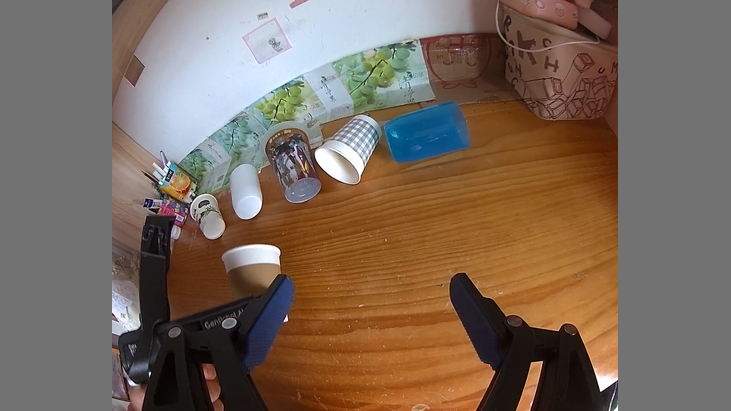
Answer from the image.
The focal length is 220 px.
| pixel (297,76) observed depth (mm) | 348 |
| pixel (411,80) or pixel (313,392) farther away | pixel (411,80) |
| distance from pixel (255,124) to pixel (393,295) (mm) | 456 |
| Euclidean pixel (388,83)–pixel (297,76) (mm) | 171 |
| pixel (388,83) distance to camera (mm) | 369 |
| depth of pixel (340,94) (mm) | 393 |
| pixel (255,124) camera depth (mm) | 439 |
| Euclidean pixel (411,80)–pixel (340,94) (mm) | 140 |
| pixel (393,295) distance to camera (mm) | 226 |
